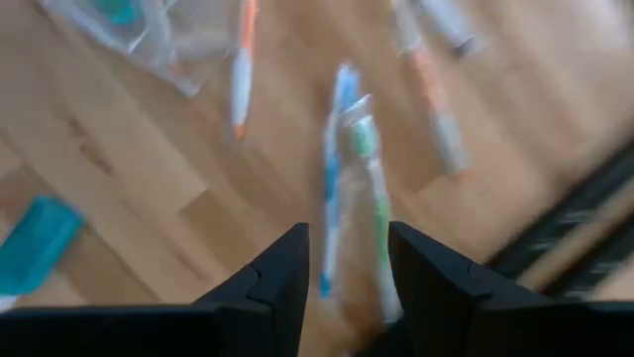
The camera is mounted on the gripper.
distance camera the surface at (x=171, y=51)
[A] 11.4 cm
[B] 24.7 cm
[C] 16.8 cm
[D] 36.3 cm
B

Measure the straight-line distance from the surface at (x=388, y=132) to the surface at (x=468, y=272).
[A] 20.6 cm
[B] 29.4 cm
A

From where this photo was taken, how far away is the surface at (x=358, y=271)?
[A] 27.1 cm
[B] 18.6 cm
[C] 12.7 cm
A

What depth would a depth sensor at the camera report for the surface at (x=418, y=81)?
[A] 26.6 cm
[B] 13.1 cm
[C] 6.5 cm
A

